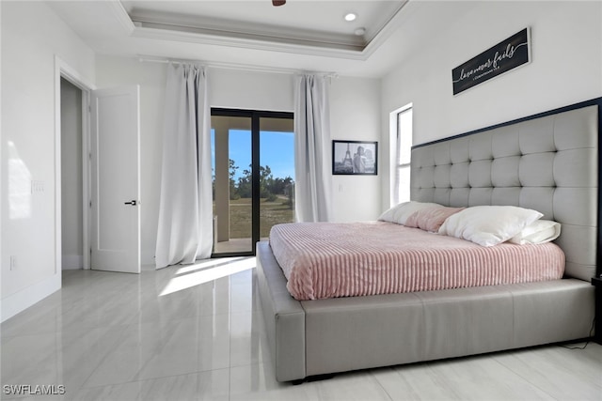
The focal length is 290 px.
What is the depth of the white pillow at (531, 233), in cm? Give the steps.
Edges: (509, 240), (558, 237)
Physical size ~ 31.0 cm
Size in pixels = sqrt((558 - 509)**2 + (240 - 237)**2) = 49 px
Depth = focal length * physical size / size in pixels = 290 * 31.0 / 49 = 183.5 cm
